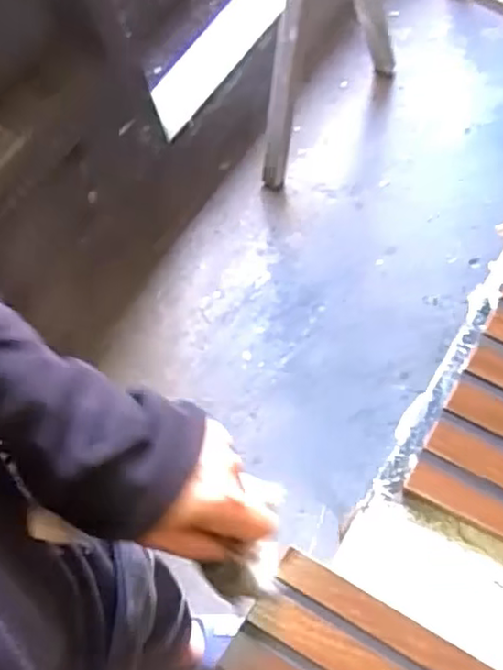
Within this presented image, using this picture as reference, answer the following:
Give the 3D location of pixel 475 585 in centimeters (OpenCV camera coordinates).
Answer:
(14.6, 16.3, 39.6)

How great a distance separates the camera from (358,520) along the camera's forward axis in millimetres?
427

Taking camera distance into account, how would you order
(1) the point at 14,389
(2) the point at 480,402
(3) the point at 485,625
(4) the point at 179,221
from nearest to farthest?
1. (1) the point at 14,389
2. (3) the point at 485,625
3. (2) the point at 480,402
4. (4) the point at 179,221

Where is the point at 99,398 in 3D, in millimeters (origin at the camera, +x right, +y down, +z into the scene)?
(-79, 37, 366)

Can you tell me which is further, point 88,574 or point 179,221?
point 179,221

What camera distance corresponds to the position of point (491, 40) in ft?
5.73

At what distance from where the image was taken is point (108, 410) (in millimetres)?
363

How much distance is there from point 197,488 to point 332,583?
11.4 cm

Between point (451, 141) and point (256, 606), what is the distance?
1406 mm

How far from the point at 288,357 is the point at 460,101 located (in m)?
0.77

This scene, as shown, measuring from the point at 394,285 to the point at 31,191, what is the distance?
0.73 m

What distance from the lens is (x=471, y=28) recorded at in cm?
174.9

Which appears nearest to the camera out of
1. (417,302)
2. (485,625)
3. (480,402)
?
(485,625)

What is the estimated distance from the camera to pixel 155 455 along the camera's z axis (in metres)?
0.36

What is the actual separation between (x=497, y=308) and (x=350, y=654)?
263 mm

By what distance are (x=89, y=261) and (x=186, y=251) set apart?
237 millimetres

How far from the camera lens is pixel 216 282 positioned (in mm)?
1486

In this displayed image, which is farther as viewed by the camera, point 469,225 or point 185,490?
point 469,225

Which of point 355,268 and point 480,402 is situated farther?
point 355,268

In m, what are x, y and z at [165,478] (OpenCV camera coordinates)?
(-0.044, 0.078, 0.353)

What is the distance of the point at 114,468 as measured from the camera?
1.136 feet

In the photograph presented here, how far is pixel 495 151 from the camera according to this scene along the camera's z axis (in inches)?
61.29

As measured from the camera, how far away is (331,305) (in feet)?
4.74
